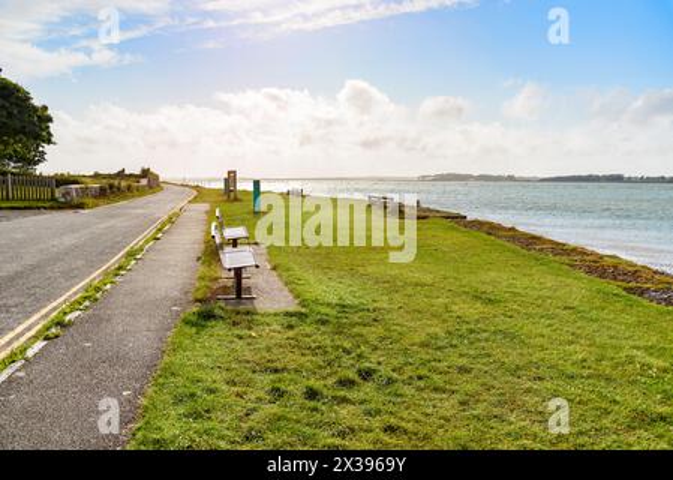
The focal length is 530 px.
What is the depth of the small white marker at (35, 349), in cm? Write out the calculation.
Edge pixels: (25, 357), (44, 340)
True size parallel to the image plane ≈ 32.5 cm
Apparent size = √((44 − 25)² + (357 − 340)²) = 25 px
Depth = focal length × true size / apparent size = 530 × 32.5 / 25 = 689.0 cm
